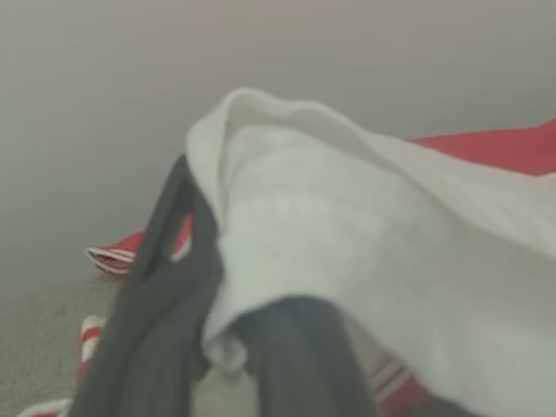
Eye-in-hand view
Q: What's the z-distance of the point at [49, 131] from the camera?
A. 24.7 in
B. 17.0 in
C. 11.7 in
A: B
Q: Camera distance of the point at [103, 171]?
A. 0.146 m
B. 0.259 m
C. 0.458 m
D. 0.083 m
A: C
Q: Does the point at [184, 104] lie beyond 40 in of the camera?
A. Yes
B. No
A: B
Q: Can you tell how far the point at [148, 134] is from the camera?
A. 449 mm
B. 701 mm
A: A
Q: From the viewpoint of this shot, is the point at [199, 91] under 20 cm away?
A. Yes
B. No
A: B
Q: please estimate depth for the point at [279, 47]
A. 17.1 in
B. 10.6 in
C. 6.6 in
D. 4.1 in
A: A
